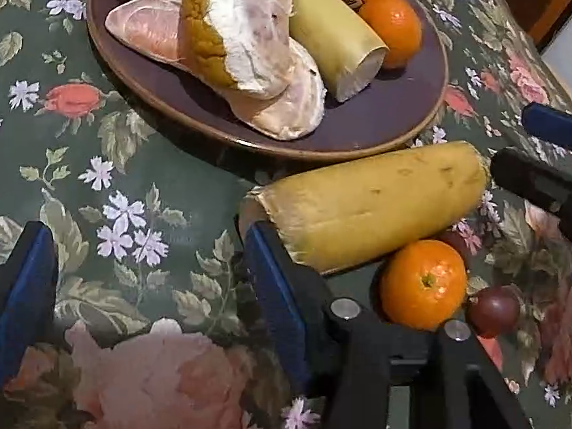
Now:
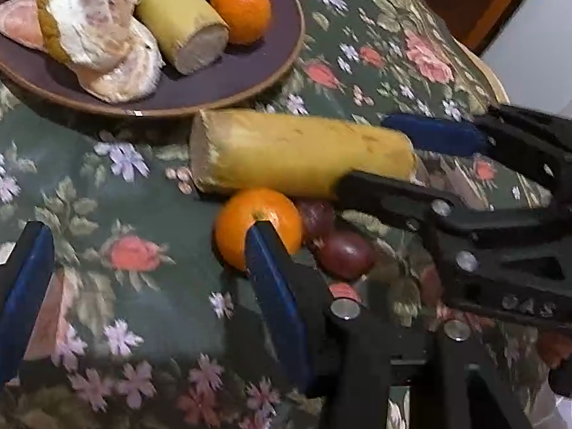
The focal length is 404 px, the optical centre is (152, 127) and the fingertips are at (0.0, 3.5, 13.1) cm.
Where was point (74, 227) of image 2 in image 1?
[238, 293]
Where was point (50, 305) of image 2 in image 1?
[221, 392]
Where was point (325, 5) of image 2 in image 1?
[444, 22]
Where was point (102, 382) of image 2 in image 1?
out of view
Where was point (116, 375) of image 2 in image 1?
out of view
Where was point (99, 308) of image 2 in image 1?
[276, 388]
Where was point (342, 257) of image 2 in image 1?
[492, 314]
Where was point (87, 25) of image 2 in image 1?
[256, 44]
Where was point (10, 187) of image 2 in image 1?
[156, 246]
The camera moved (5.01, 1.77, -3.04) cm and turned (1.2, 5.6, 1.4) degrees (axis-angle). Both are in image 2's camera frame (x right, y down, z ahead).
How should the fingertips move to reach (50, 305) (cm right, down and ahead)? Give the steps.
Match in image 1: (221, 392)
Lens distortion: too large to triangulate
Depth: about 13.3 cm
Right of the camera: about -3.7 cm
Down from the camera: about 6.5 cm
From the fingertips = (right, down, depth) - fingertips = (-3.7, 6.5, 13.3) - (0.0, 3.5, 13.1) = (-3.7, 3.0, 0.2) cm
Between the fingers? no
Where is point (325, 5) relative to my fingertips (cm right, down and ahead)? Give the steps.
Match in image 1: (444, 22)
Lens distortion: too large to triangulate
Depth: about 26.9 cm
Right of the camera: about 12.9 cm
Down from the camera: about -9.0 cm
From the fingertips = (right, down, depth) - fingertips = (12.9, -9.0, 26.9) - (0.0, 3.5, 13.1) = (12.9, -12.5, 13.8) cm
Between the fingers? no
